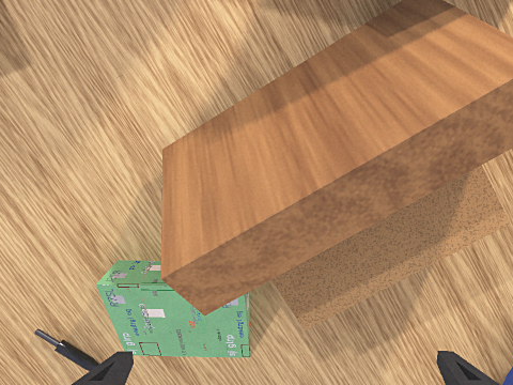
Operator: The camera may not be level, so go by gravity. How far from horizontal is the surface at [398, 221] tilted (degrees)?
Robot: 0
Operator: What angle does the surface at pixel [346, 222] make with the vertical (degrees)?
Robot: 65
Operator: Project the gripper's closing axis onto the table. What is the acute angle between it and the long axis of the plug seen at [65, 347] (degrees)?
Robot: 37
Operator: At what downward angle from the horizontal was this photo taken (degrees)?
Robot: 74
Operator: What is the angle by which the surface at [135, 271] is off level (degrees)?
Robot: 90
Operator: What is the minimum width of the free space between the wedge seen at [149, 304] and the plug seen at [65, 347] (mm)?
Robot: 19
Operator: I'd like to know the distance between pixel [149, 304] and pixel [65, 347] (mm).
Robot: 83
